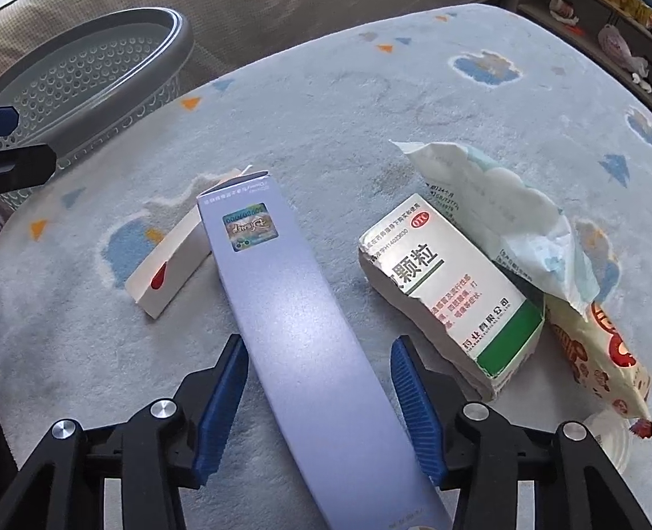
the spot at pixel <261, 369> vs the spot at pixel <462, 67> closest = the spot at pixel <261, 369>
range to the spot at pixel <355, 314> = 15.0cm
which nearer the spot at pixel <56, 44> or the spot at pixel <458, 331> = the spot at pixel <458, 331>
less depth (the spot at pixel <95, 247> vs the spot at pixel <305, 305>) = the spot at pixel <305, 305>
